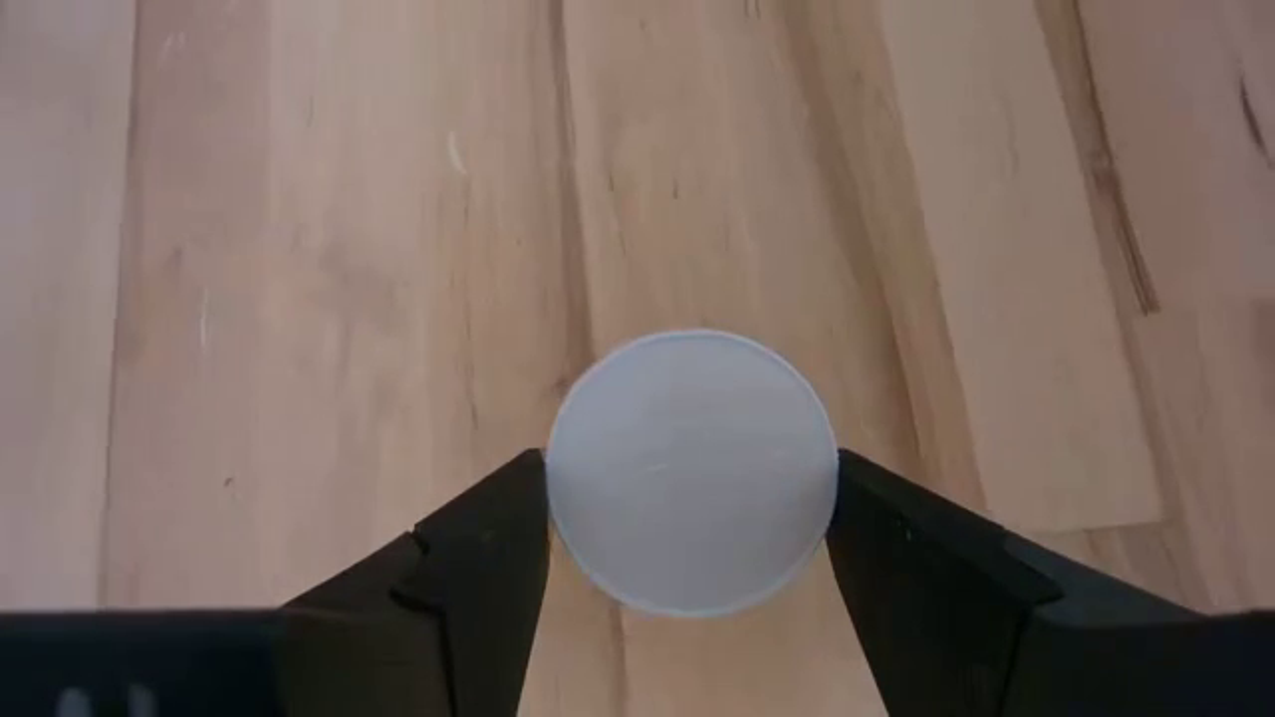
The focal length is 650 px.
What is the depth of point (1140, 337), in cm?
16.4
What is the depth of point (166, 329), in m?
0.19
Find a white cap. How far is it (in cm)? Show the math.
Position in the image: (692, 445)
Endpoints: (691, 331), (691, 616)
Apparent span = 616 − 331 = 285 px
Physical span ≈ 4.4 cm
Depth = focal length × physical span ÷ apparent span = 650 × 4.4 ÷ 285 = 10.0 cm
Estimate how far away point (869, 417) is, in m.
0.17
